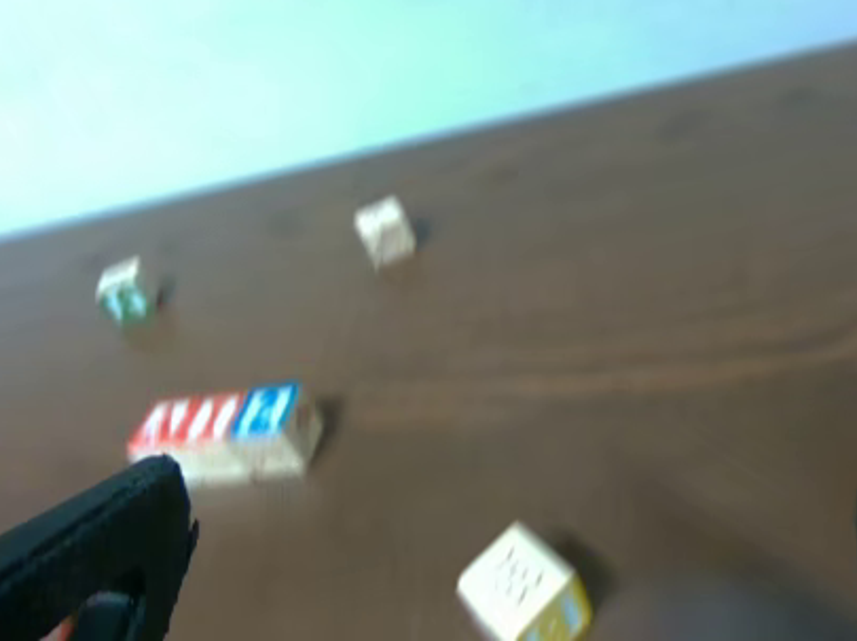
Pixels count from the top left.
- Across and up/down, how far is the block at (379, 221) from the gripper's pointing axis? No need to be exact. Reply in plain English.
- The gripper should go 9 centimetres left and 10 centimetres down.
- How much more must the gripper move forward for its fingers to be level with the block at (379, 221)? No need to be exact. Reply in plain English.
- Close to 35 centimetres.
